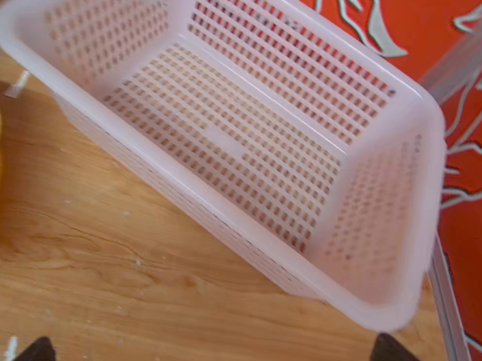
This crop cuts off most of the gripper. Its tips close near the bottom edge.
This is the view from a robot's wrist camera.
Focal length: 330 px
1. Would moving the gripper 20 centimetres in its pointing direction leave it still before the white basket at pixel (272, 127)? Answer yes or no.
yes
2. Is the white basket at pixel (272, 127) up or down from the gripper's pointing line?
down
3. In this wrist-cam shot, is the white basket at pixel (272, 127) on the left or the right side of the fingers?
right
